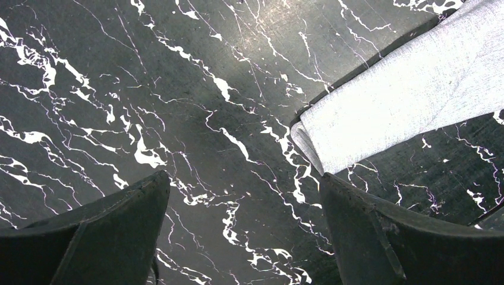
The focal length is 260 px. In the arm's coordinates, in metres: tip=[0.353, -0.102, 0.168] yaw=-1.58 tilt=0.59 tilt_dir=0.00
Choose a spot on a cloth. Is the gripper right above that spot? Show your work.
Cloth: pixel (432, 86)
Going straight down, the gripper lands at: (245, 122)
Error right in the image ~ 0.178 m
Error up in the image ~ 0.044 m
Image right, in the arm's axes = (cos(yaw), sin(yaw)) = (cos(-1.58), sin(-1.58)) = (-0.009, -1.000)
Image up, in the arm's axes = (-sin(yaw), cos(yaw)) = (1.000, -0.009)
Move = error right * image right + error up * image up = 0.178 * (-0.009, -1.000) + 0.044 * (1.000, -0.009) = (0.042, -0.178) m
New position = tip + move = (0.353, -0.102) + (0.042, -0.178) = (0.395, -0.280) m
Length of the move = sqrt(0.042**2 + (-0.178)**2) = 0.183 m
Lined up (within 0.02 m)? 0.183 >= 0.02, so no
